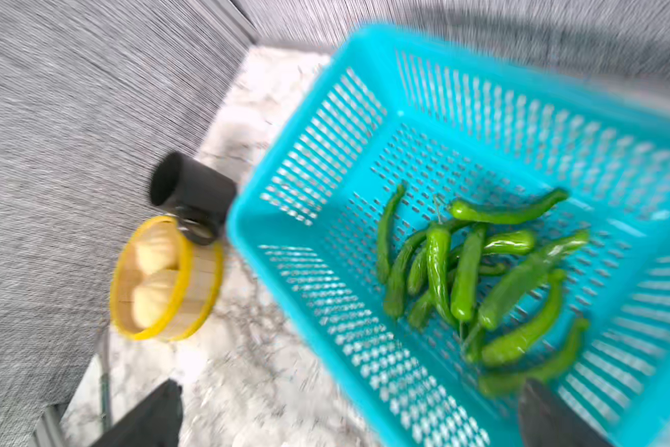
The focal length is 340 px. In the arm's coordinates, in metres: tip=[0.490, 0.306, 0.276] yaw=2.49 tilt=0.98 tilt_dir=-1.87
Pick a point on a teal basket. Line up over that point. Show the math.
Teal basket: pixel (415, 110)
Going straight down, the gripper lands at: (479, 385)
Offset right in the picture ~ -0.032 m
Offset up in the picture ~ 0.271 m
Picture right, in the arm's axes = (cos(yaw), sin(yaw)) = (cos(2.49), sin(2.49)) = (-0.795, 0.606)
Picture up, in the arm's axes = (-sin(yaw), cos(yaw)) = (-0.606, -0.795)
Move = offset right * picture right + offset up * picture up = -0.032 * (-0.795, 0.606) + 0.271 * (-0.606, -0.795) = (-0.139, -0.235) m
Goal = tip + move = (0.490, 0.306) + (-0.139, -0.235) = (0.351, 0.071) m
Length of the move = sqrt((-0.139)**2 + (-0.235)**2) = 0.273 m
Lined up before moving (within 0.02 m)? 0.273 >= 0.02, so no
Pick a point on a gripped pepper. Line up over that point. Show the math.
Gripped pepper: pixel (402, 187)
Going straight down, the gripper lands at: (479, 385)
Offset right in the picture ~ -0.057 m
Offset up in the picture ~ 0.187 m
Picture right, in the arm's axes = (cos(yaw), sin(yaw)) = (cos(2.49), sin(2.49)) = (-0.795, 0.606)
Picture up, in the arm's axes = (-sin(yaw), cos(yaw)) = (-0.606, -0.795)
Move = offset right * picture right + offset up * picture up = -0.057 * (-0.795, 0.606) + 0.187 * (-0.606, -0.795) = (-0.068, -0.183) m
Goal = tip + move = (0.490, 0.306) + (-0.068, -0.183) = (0.422, 0.123) m
Length of the move = sqrt((-0.068)**2 + (-0.183)**2) = 0.195 m
Lined up before moving (within 0.02 m)? 0.195 >= 0.02, so no
